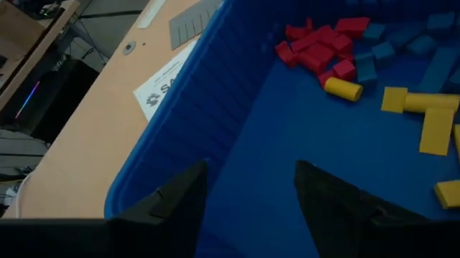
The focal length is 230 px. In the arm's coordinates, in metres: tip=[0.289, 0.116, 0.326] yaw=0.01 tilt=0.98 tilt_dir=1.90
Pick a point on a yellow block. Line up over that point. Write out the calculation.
Yellow block: pixel (438, 121)
Where the gripper would land: (329, 242)
Error right in the image: about 0.186 m
Error up in the image: about 0.147 m
Image right, in the arm's axes = (cos(yaw), sin(yaw)) = (cos(0.01), sin(0.01)) = (1.000, 0.010)
Image up, in the arm's axes = (-sin(yaw), cos(yaw)) = (-0.010, 1.000)
Move = error right * image right + error up * image up = 0.186 * (1.000, 0.010) + 0.147 * (-0.010, 1.000) = (0.185, 0.149) m
New position = tip + move = (0.289, 0.116) + (0.185, 0.149) = (0.474, 0.265) m
Length of the move = sqrt(0.185^2 + 0.149^2) = 0.238 m
Lined up before the move (within 0.02 m)? 0.238 >= 0.02, so no
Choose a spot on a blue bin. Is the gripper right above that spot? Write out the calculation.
Blue bin: pixel (248, 115)
Where the gripper would land: (329, 242)
Error right in the image: about -0.117 m
Error up in the image: about 0.268 m
Image right, in the arm's axes = (cos(yaw), sin(yaw)) = (cos(0.01), sin(0.01)) = (1.000, 0.010)
Image up, in the arm's axes = (-sin(yaw), cos(yaw)) = (-0.010, 1.000)
Move = error right * image right + error up * image up = -0.117 * (1.000, 0.010) + 0.268 * (-0.010, 1.000) = (-0.120, 0.267) m
New position = tip + move = (0.289, 0.116) + (-0.120, 0.267) = (0.169, 0.383) m
Length of the move = sqrt((-0.120)^2 + 0.267^2) = 0.293 m
Lined up (within 0.02 m)? 0.293 >= 0.02, so no
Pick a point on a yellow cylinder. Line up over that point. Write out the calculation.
Yellow cylinder: pixel (347, 89)
Where the gripper would land: (329, 242)
Error right in the image: about 0.086 m
Error up in the image: about 0.240 m
Image right, in the arm's axes = (cos(yaw), sin(yaw)) = (cos(0.01), sin(0.01)) = (1.000, 0.010)
Image up, in the arm's axes = (-sin(yaw), cos(yaw)) = (-0.010, 1.000)
Move = error right * image right + error up * image up = 0.086 * (1.000, 0.010) + 0.240 * (-0.010, 1.000) = (0.084, 0.241) m
New position = tip + move = (0.289, 0.116) + (0.084, 0.241) = (0.373, 0.357) m
Length of the move = sqrt(0.084^2 + 0.241^2) = 0.255 m
Lined up before the move (within 0.02 m)? 0.255 >= 0.02, so no
